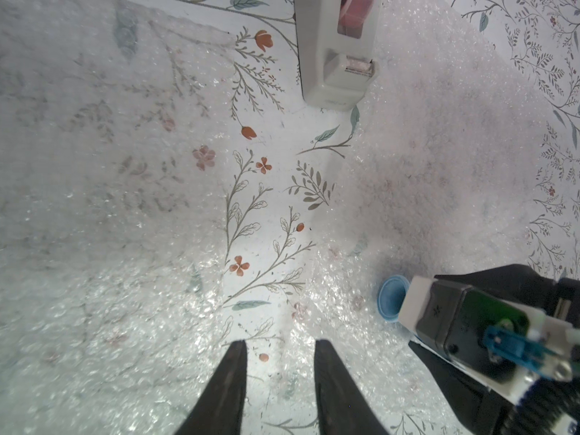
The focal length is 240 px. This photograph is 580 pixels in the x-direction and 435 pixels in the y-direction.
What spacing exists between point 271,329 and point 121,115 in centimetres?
17.1

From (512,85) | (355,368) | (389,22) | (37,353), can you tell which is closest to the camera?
(37,353)

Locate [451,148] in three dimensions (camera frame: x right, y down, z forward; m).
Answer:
(0.175, -0.071, 0.266)

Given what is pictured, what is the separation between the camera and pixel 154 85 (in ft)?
0.523

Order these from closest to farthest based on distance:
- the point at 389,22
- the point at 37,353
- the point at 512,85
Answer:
the point at 37,353 < the point at 389,22 < the point at 512,85

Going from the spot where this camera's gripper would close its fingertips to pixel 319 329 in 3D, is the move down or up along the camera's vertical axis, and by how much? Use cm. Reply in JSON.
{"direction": "down", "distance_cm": 3.6}

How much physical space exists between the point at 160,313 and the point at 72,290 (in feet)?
0.165

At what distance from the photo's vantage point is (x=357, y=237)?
21.6 cm

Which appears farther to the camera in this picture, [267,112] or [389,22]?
[389,22]

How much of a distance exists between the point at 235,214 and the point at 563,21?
56.3 cm

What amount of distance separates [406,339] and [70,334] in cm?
26.1

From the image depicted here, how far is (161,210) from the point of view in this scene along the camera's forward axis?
0.159 m

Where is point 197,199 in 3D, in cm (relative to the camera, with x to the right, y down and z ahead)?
(-6.4, -1.2, 16.6)

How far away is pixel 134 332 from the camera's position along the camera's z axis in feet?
0.497

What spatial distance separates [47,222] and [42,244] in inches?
0.46

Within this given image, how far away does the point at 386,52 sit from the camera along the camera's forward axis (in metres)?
0.235

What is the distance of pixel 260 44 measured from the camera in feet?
0.618

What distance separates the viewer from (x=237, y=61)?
181 millimetres

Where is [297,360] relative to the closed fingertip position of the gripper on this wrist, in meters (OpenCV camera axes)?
(0.007, 0.056, 0.096)

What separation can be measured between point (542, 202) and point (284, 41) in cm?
38.7

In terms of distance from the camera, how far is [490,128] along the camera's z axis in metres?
0.295

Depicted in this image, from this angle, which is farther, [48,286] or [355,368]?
[355,368]

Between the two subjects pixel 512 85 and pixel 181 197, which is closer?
pixel 181 197

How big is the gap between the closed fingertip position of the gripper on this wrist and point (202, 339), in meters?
0.096

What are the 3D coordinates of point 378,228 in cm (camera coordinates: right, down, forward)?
(8.1, 0.9, 22.5)

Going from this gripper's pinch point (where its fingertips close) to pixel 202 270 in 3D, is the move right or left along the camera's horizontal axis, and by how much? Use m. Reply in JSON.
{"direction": "left", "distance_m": 0.058}

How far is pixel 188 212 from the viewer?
0.164 m
